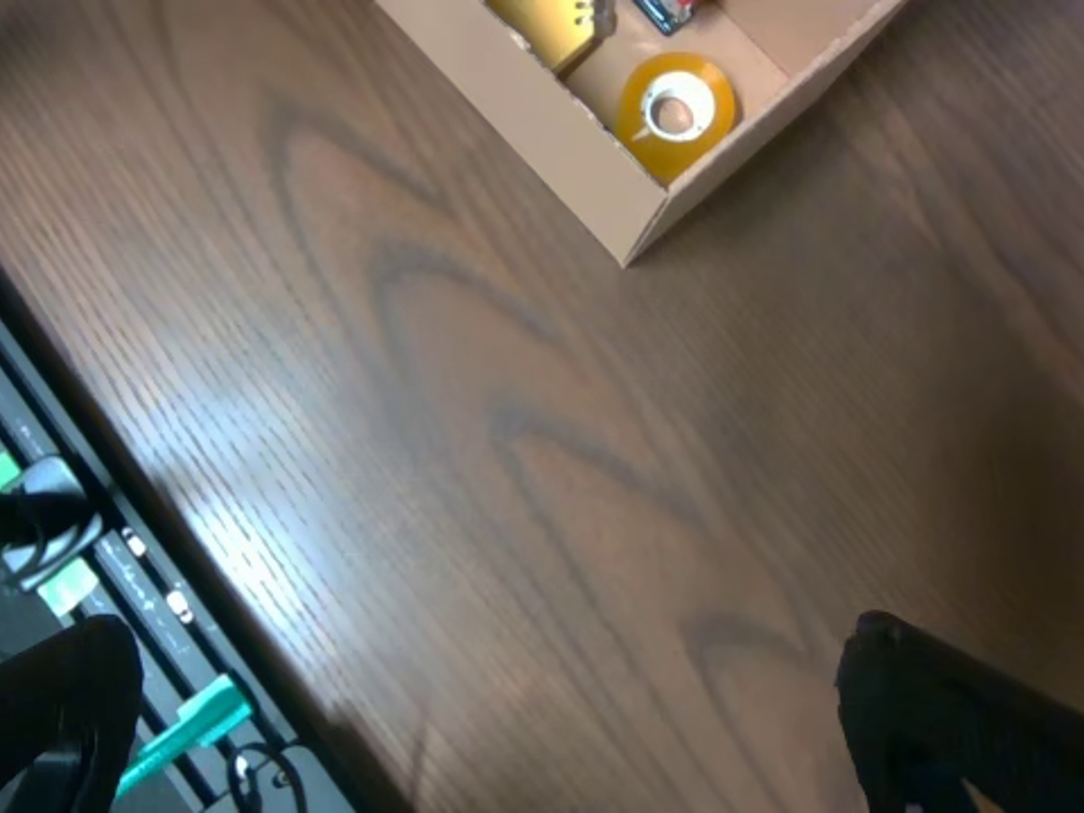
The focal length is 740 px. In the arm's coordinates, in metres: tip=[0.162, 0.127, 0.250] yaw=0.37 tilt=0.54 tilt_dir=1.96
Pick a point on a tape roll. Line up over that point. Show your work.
Tape roll: pixel (678, 98)
Going straight down, the gripper lands at: (487, 534)
Offset right in the image ≈ 0.094 m
Offset up in the image ≈ 0.212 m
Image right, in the arm's axes = (cos(yaw), sin(yaw)) = (cos(0.37), sin(0.37)) = (0.932, 0.362)
Image up, in the arm's axes = (-sin(yaw), cos(yaw)) = (-0.362, 0.932)
Move = offset right * image right + offset up * image up = 0.094 * (0.932, 0.362) + 0.212 * (-0.362, 0.932) = (0.011, 0.232) m
Target = tip + move = (0.162, 0.127) + (0.011, 0.232) = (0.173, 0.359) m
Distance to move = sqrt(0.011^2 + 0.232^2) = 0.232 m
Lined up to begin with (within 0.02 m)? 0.232 >= 0.02, so no
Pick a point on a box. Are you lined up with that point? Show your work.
Box: pixel (784, 44)
Going straight down, the gripper lands at: (487, 534)
Offset right in the image ≈ 0.150 m
Offset up in the image ≈ 0.245 m
Image right, in the arm's axes = (cos(yaw), sin(yaw)) = (cos(0.37), sin(0.37)) = (0.932, 0.362)
Image up, in the arm's axes = (-sin(yaw), cos(yaw)) = (-0.362, 0.932)
Move = offset right * image right + offset up * image up = 0.150 * (0.932, 0.362) + 0.245 * (-0.362, 0.932) = (0.051, 0.283) m
Target = tip + move = (0.162, 0.127) + (0.051, 0.283) = (0.213, 0.410) m
Distance to move = sqrt(0.051^2 + 0.283^2) = 0.288 m
Lined up (within 0.02 m)? 0.288 >= 0.02, so no
